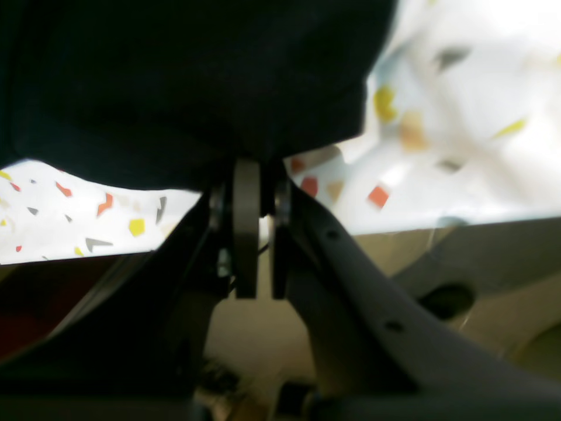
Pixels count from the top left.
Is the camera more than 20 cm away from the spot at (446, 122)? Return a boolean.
false
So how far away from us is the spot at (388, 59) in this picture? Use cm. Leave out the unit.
10.7
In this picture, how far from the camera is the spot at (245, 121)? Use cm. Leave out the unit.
11.6
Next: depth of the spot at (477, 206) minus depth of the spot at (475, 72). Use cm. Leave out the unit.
2.2
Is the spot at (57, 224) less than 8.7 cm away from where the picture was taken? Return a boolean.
false
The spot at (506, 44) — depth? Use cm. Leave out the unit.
9.8
